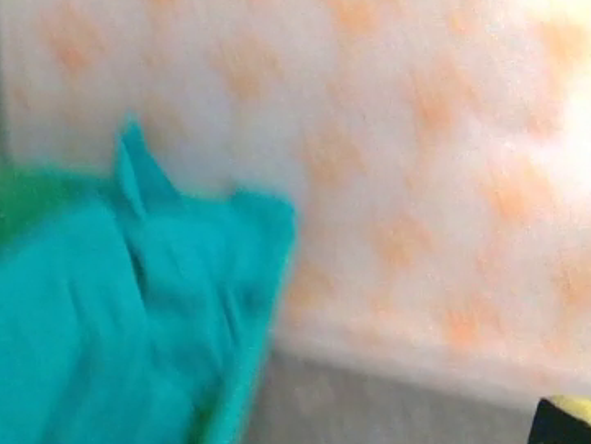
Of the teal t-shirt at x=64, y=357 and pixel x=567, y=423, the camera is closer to pixel x=567, y=423.
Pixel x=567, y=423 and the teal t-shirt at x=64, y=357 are 11.5 inches apart.
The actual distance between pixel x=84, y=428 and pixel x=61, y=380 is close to 1.1 inches.
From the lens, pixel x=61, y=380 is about 12.8 inches away.
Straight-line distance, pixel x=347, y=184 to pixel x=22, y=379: 11.5 inches.
